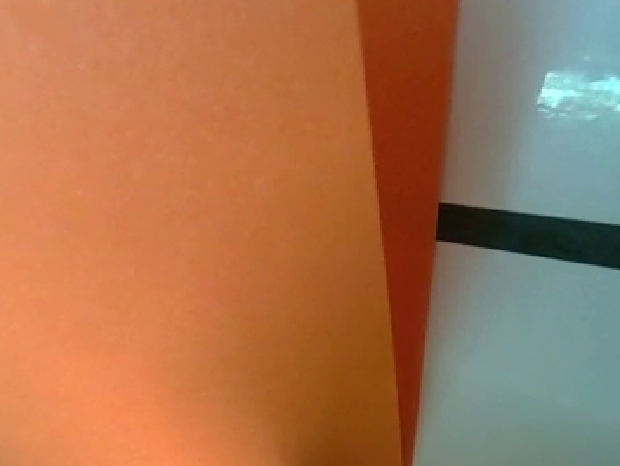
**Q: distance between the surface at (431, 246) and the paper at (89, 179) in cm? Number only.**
4.7

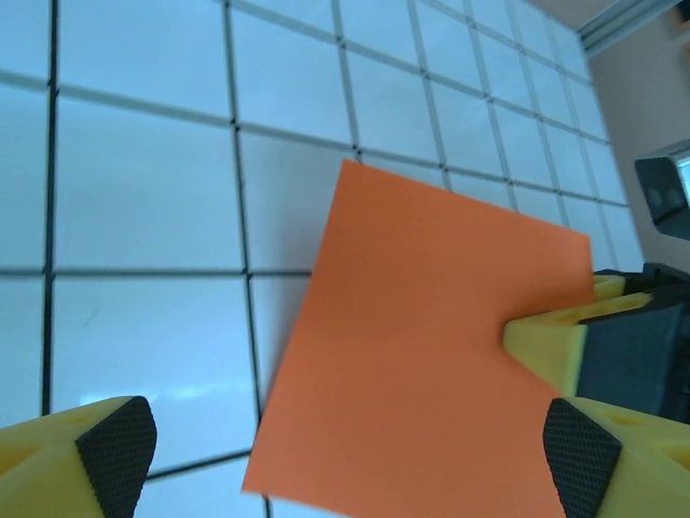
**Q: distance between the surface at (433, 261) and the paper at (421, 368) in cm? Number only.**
5.5

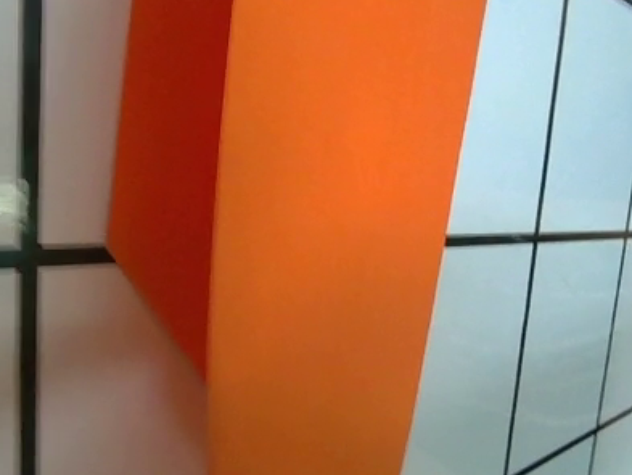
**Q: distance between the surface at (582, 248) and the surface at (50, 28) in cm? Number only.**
24.8

